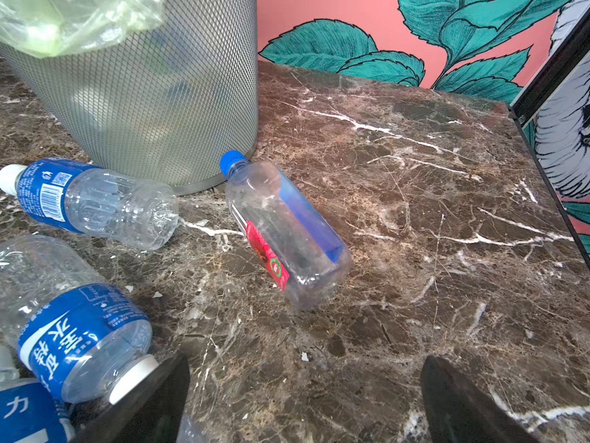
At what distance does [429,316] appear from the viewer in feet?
0.786

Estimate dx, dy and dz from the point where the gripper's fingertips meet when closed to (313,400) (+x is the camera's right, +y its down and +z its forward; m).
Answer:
(0.013, 0.084, 0.106)

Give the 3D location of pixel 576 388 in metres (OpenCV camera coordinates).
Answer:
(0.254, 0.140, 0.209)

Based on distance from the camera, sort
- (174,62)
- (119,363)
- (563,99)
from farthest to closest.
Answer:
(563,99) → (174,62) → (119,363)

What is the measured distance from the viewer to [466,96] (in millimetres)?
470

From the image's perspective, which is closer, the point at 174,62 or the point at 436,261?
the point at 174,62

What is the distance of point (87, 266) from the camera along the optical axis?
211 millimetres

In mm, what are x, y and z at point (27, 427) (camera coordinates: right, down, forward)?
(-155, 112, 145)

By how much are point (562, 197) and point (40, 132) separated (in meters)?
0.801

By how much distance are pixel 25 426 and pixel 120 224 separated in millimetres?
134

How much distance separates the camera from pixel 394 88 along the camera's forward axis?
1.542ft

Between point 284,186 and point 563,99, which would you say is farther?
point 563,99

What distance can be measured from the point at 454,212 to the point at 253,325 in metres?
0.278

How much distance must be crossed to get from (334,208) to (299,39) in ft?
1.230

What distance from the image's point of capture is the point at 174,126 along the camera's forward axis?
0.245 metres

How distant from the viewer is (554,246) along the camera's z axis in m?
0.292

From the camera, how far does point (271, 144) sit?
1.207 feet

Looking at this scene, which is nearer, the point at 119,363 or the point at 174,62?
the point at 119,363

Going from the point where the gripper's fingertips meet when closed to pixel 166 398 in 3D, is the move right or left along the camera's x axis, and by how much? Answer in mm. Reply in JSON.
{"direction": "left", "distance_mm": 44}

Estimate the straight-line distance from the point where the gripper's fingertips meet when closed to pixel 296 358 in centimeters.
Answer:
13.6

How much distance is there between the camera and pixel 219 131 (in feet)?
0.905

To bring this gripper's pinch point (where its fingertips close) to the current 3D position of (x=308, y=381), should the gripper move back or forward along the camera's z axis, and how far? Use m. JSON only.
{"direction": "forward", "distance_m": 0.113}

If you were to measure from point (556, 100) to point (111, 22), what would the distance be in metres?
0.669

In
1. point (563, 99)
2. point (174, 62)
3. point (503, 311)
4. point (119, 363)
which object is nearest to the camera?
point (119, 363)

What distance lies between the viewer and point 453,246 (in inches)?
11.25

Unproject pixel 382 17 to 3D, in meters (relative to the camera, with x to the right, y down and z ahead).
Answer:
(0.158, -0.341, 0.449)

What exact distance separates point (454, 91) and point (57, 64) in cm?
61.6
